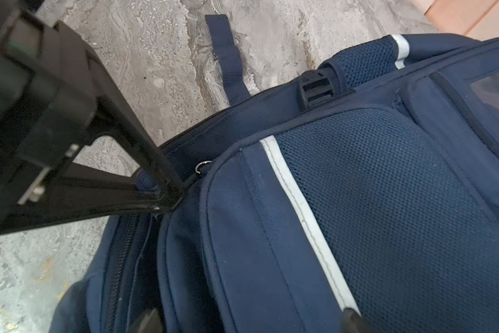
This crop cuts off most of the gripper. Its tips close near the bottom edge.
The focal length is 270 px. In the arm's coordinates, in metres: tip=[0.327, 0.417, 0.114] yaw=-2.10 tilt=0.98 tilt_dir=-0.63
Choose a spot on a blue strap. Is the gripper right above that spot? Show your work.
Blue strap: pixel (224, 47)
Going straight down, the gripper lands at: (235, 324)
Offset right in the picture ≈ -0.006 m
Offset up in the picture ≈ 0.246 m
Picture right, in the arm's axes = (cos(yaw), sin(yaw)) = (cos(-2.10), sin(-2.10)) = (-0.505, -0.863)
Picture up, in the arm's axes = (-sin(yaw), cos(yaw)) = (0.863, -0.505)
Move = offset right × picture right + offset up × picture up = -0.006 × (-0.505, -0.863) + 0.246 × (0.863, -0.505) = (0.215, -0.119) m
Goal = tip + move = (0.327, 0.417) + (0.215, -0.119) = (0.542, 0.298) m
Length of the move = √(0.215² + (-0.119)²) = 0.246 m
Lined up (within 0.02 m)? 0.246 ≥ 0.02, so no
